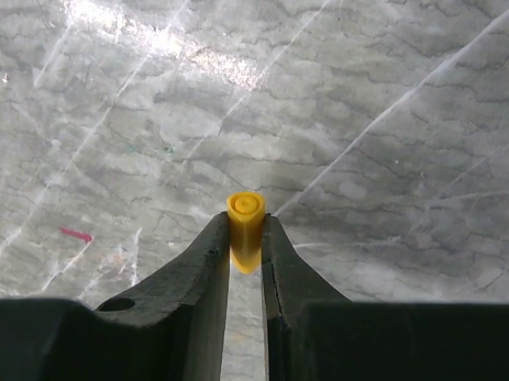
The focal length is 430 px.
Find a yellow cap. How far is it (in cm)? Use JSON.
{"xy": [246, 206], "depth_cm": 14.5}
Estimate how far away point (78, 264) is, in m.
0.21
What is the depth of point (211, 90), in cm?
15.5
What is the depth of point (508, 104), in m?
0.13
